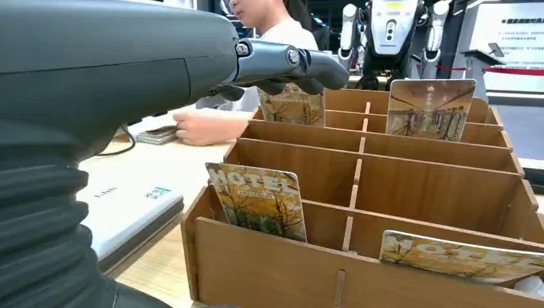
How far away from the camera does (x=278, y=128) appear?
242 mm

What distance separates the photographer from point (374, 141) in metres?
0.221

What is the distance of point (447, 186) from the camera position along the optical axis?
0.632 feet

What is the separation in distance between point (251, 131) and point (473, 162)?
0.174m

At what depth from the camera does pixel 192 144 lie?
534mm

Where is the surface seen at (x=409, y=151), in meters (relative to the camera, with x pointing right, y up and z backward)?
(0.107, 0.003, -0.215)

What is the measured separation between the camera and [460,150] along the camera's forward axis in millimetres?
203

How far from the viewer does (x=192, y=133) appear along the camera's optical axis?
1.697ft

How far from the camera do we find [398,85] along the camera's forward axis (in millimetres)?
203

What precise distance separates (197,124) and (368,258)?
1.395 feet

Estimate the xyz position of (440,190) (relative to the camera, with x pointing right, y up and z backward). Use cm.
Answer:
(11.9, -2.4, -19.5)

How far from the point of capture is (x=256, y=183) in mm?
153

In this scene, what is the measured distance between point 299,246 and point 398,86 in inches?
5.35

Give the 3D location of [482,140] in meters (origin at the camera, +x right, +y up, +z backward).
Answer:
(0.168, 0.012, -0.220)

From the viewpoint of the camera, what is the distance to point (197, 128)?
0.514 m
